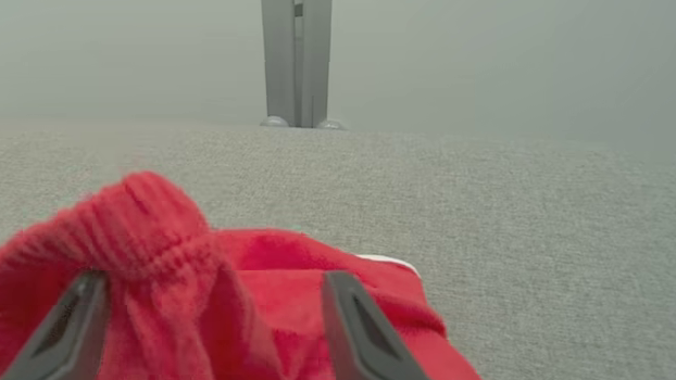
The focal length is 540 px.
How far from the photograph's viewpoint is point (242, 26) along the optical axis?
639mm

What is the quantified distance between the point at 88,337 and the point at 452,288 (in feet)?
0.611

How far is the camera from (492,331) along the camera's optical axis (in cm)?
22.6

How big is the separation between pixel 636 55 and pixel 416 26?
21.1cm

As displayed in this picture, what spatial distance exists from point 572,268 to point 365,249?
0.283 ft

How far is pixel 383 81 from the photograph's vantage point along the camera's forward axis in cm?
66.4

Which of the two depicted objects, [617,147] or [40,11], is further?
[40,11]

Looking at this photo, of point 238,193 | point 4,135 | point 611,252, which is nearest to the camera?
point 611,252

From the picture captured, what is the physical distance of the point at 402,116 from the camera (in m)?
0.685

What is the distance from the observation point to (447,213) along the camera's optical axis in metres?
0.295

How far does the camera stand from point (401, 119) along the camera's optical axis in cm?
68.6

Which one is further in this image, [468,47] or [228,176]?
[468,47]

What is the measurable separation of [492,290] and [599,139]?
48.9 cm

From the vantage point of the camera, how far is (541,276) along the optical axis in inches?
10.09

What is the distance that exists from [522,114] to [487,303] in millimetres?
471

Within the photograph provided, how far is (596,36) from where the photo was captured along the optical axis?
2.039ft

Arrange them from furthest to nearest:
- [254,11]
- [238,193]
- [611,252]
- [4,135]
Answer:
1. [254,11]
2. [4,135]
3. [238,193]
4. [611,252]

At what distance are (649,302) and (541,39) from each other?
1.421ft

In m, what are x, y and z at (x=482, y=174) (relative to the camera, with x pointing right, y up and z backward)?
(0.079, 0.008, -0.338)

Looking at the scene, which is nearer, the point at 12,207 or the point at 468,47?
the point at 12,207

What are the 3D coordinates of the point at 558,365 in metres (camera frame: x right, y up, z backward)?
(0.078, -0.065, -0.216)

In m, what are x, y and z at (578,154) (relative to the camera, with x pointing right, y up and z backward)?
(0.140, 0.019, -0.372)

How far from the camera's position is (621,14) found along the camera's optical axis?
2.000 ft
